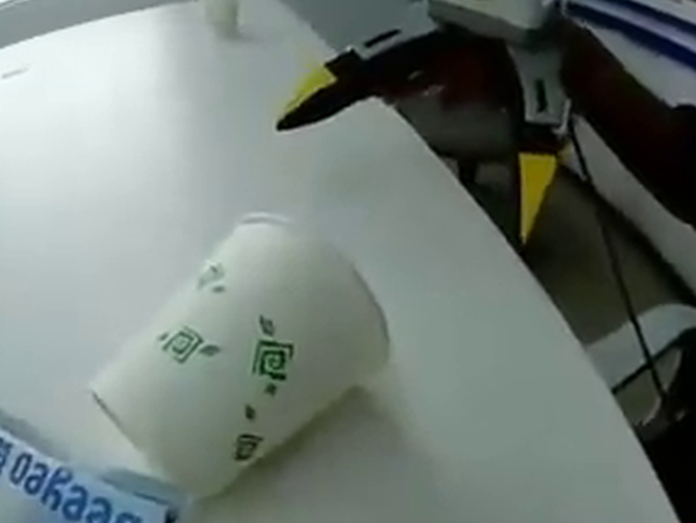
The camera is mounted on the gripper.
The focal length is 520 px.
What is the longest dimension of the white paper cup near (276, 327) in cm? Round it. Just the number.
9
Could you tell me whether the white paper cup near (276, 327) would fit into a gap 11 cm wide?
yes
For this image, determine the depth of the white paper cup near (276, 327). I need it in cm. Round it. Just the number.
15
